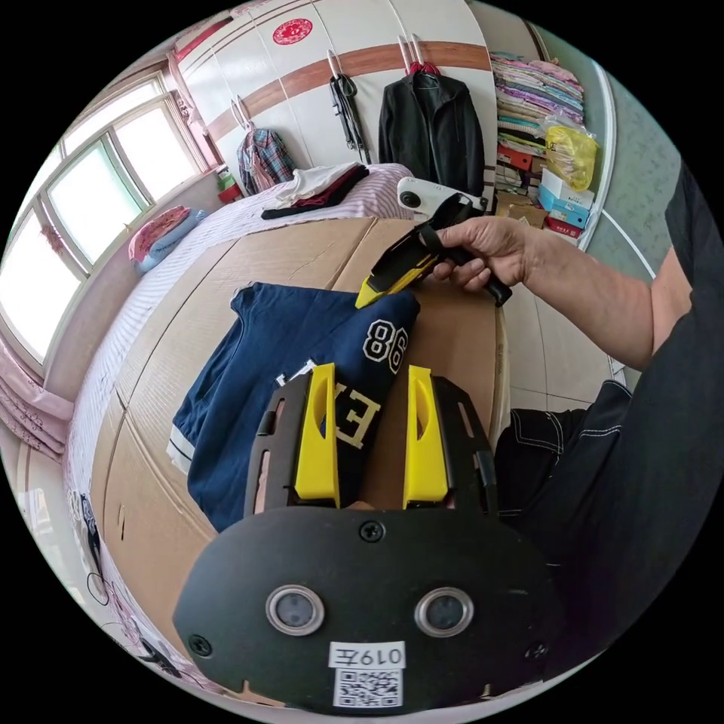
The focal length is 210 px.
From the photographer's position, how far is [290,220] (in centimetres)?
58.5

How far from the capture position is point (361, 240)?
15.72 inches

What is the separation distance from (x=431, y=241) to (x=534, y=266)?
12.1 cm

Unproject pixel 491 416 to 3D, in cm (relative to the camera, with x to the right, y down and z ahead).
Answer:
(13.4, 5.1, 20.2)

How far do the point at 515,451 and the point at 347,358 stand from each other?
236 millimetres

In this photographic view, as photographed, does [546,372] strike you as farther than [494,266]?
Yes

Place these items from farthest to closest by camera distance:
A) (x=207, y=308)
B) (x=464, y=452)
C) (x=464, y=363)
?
1. (x=207, y=308)
2. (x=464, y=363)
3. (x=464, y=452)

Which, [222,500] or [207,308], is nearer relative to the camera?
[222,500]

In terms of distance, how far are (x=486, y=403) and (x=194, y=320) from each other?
0.610 metres

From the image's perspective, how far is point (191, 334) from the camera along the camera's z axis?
1.273 feet

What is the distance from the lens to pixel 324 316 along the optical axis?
9.56 inches

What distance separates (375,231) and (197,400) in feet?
1.516

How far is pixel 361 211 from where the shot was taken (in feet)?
1.616

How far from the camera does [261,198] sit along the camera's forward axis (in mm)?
925

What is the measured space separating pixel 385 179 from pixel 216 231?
939 millimetres

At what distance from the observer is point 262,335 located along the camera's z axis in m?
0.248

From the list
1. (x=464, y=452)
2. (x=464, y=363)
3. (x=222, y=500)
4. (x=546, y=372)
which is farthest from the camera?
(x=546, y=372)

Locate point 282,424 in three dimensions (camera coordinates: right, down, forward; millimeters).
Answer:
(-36, 24, 85)

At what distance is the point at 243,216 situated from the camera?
815 millimetres

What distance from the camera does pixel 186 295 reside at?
505 mm

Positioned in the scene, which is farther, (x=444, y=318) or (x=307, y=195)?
(x=307, y=195)

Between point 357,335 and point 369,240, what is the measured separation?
297 millimetres

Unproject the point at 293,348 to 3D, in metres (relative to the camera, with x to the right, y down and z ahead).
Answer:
(-0.081, -0.022, 0.226)
